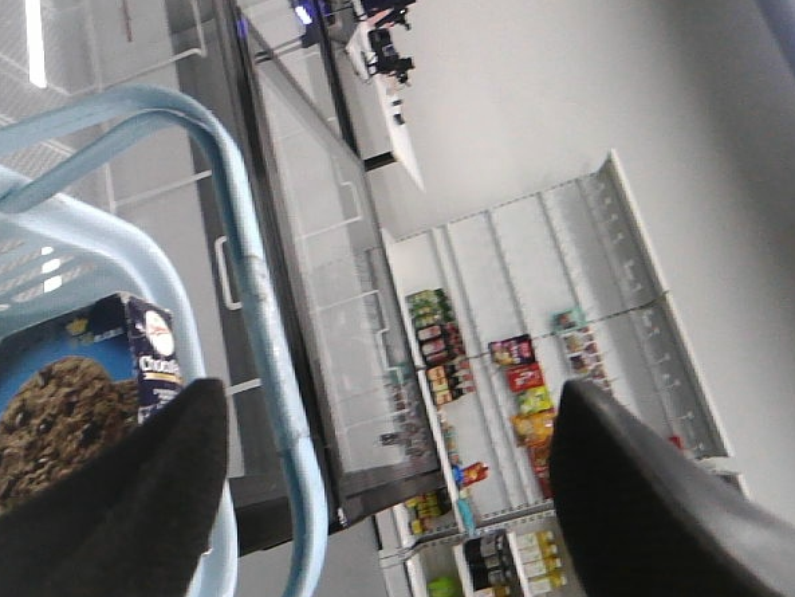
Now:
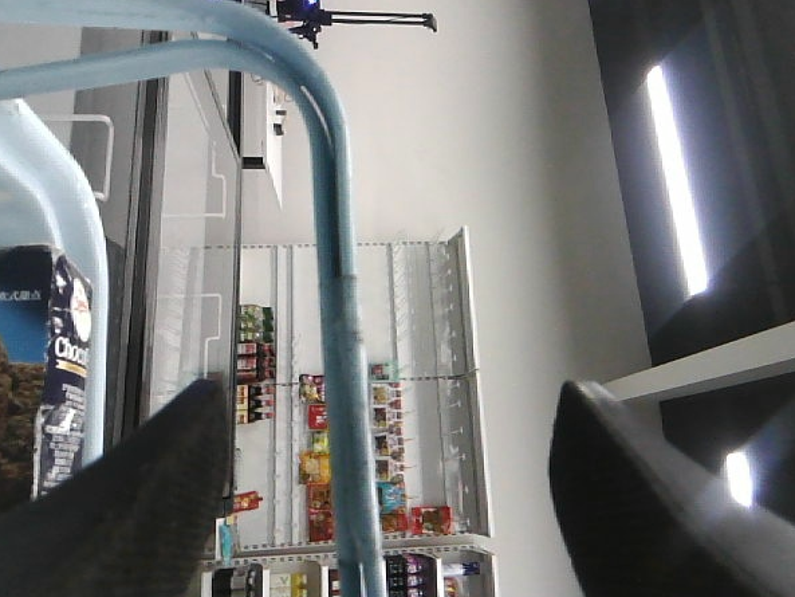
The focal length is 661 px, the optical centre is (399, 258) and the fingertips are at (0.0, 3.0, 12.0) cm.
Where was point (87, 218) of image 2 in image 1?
[158, 263]
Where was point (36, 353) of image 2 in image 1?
[128, 372]
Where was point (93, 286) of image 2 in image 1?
[173, 313]
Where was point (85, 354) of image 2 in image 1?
[171, 365]
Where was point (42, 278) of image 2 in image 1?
[120, 317]
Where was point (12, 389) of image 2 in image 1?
[120, 401]
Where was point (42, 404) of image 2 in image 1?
[140, 407]
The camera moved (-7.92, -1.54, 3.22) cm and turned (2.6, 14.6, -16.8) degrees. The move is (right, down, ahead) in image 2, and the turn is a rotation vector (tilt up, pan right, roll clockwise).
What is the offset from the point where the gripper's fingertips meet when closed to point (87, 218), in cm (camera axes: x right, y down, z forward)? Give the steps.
Match in image 1: (158, 263)
Lens distortion: small
Corrected for the turn = (158, 263) rotated by (-2.6, -14.6, 16.8) degrees = (-48, 189)
Shift in x = -48 − 87 = -135 px
Pixels from centre = -48 − 399 = -447 px
Depth = (focal length × move right − pixels from centre × move ahead) / shift = (661 × (-7.92) − (-447) × 3.22) / (-135) = (-5235.12 − (-1439.34)) / (-135) = -3795.78 / (-135) = 28.1 cm
Right of the camera ≈ -13.1 cm
Down from the camera ≈ -1.7 cm
Offset = (right, down, depth) − fingertips = (-13.1, -1.7, 28.1) − (0.0, 3.0, 12.0) = (-13.1, -4.7, 16.1) cm
Between the fingers? no
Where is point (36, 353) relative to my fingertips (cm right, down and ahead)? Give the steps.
Match in image 1: (128, 372)
Lens distortion: small
Corrected for the turn = (128, 372) rotated by (-2.6, -14.6, 16.8) degrees = (-130, 299)
Shift in x = -130 − 36 = -166 px
Pixels from centre = -130 − 399 = -529 px
Depth = (focal length × move right − pixels from centre × move ahead) / shift = (661 × (-7.92) − (-529) × 3.22) / (-166) = (-5235.12 − (-1703.38)) / (-166) = -3531.74 / (-166) = 21.3 cm
Right of the camera = (x − centre x) × depth / focal length = (36 − 399) × 21.3 / 661 = -11.7 cm
Down from the camera = (y − centre y) × depth / focal length = (353 − 258) × 21.3 / 661 = 3.1 cm
Offset = (right, down, depth) − fingertips = (-11.7, 3.1, 21.3) − (0.0, 3.0, 12.0) = (-11.7, 0.1, 9.3) cm
Between the fingers? no
